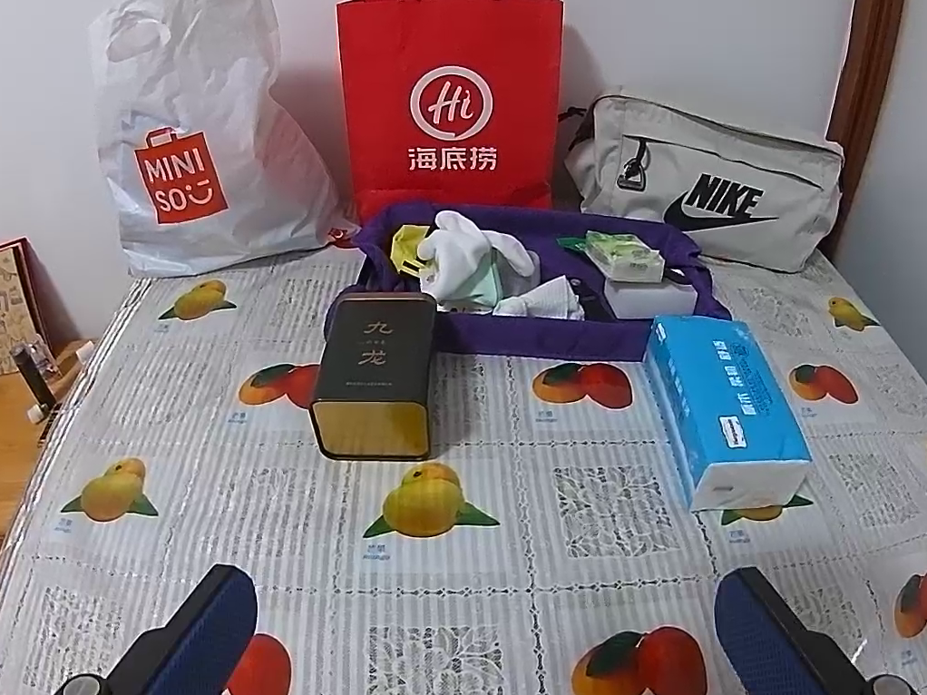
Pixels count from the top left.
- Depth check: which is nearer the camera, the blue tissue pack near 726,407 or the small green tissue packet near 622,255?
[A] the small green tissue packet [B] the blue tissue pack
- B
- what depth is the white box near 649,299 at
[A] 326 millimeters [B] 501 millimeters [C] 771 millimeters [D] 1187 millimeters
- B
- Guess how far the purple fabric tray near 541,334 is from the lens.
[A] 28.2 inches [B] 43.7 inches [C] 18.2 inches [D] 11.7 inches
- C
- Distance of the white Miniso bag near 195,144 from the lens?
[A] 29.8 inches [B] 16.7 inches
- B
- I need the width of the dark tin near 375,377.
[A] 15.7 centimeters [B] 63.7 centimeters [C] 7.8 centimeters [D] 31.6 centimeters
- C
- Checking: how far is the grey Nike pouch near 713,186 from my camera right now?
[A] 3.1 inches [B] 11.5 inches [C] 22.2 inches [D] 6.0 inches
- C
